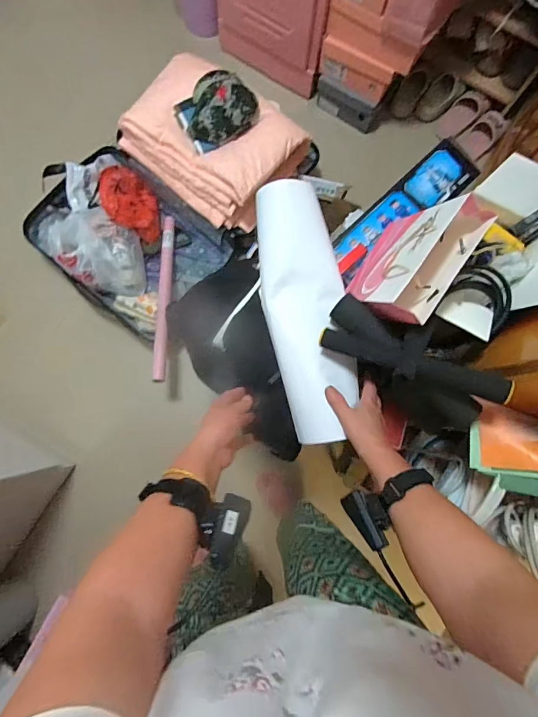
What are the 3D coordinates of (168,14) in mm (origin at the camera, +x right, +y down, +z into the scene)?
(-394, -1349, 1497)

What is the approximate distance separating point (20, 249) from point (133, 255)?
106.4 centimetres

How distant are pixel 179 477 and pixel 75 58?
6.290ft

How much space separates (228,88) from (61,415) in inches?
47.84

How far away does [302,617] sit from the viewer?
349 mm

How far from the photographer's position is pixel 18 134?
5.418 feet

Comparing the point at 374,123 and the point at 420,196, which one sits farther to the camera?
the point at 374,123

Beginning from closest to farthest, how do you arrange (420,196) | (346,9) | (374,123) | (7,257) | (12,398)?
(420,196) < (346,9) < (12,398) < (374,123) < (7,257)

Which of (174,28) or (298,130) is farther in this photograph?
(174,28)

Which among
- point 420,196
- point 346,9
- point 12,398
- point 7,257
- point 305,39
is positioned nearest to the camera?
point 420,196

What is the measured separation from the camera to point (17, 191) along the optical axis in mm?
1773

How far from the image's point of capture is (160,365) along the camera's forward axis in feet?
3.700

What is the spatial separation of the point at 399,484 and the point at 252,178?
36.30 inches

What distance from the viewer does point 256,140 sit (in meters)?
1.084

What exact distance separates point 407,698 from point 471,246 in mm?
441

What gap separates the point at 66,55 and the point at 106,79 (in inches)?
6.19

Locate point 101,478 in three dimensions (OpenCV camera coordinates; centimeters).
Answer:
(-62.3, 44.7, 142.2)

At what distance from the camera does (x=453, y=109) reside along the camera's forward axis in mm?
1366

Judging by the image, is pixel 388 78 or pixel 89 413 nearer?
pixel 388 78

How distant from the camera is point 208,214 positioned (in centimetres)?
114.7

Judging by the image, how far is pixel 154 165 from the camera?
1171 mm

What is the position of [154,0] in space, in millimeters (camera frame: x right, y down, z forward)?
(-438, -1375, 1465)

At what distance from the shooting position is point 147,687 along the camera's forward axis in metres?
0.253
